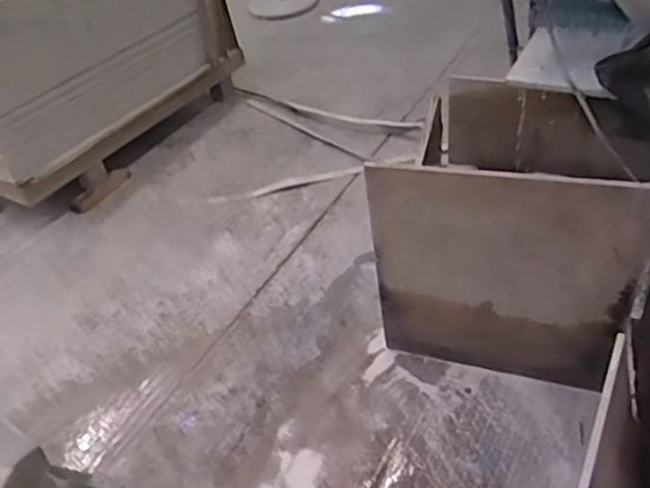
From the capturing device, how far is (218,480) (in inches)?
53.90

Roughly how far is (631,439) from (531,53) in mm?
786

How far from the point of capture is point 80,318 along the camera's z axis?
1815 mm

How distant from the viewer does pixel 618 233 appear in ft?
3.534

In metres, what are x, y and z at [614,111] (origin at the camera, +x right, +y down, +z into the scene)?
(0.563, -0.257, 1.120)

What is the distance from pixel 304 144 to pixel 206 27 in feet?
2.088

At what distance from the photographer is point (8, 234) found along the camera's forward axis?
7.011 ft

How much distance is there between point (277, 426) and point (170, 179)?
1271 mm

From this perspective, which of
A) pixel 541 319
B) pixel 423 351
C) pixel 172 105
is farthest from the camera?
pixel 172 105

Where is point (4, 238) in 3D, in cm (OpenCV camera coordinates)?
(-112.0, -1.9, 211.4)

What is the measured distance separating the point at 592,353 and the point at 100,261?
5.079 feet

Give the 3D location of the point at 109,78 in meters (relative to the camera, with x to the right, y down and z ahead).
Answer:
(-0.789, -0.606, 2.200)

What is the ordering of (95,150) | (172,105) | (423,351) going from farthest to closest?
(172,105), (95,150), (423,351)

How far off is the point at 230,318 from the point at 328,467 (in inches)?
22.60

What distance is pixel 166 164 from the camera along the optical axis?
2.442m

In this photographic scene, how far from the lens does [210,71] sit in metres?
2.527

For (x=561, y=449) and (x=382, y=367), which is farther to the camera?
(x=382, y=367)

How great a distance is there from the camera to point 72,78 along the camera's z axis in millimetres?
2078

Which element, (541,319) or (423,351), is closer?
(541,319)

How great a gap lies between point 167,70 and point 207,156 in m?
0.366

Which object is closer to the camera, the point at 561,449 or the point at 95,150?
the point at 561,449

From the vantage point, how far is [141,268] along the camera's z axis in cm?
194.2

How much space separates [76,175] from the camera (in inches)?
85.72
